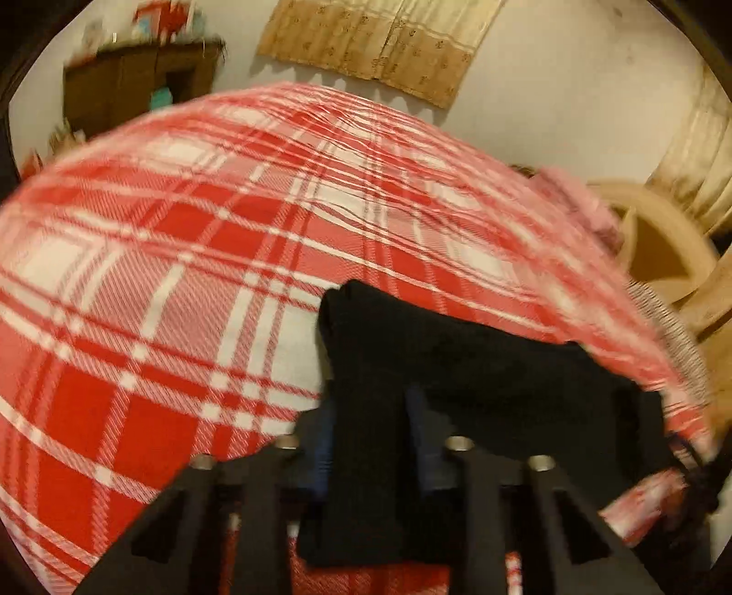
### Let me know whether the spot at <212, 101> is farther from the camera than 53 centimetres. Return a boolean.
false

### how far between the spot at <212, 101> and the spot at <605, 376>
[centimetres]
65.7

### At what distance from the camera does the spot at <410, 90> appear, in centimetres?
158.0

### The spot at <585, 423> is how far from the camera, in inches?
6.5

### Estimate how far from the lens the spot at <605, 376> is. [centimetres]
22.0

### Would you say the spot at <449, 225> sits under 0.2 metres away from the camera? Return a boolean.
false

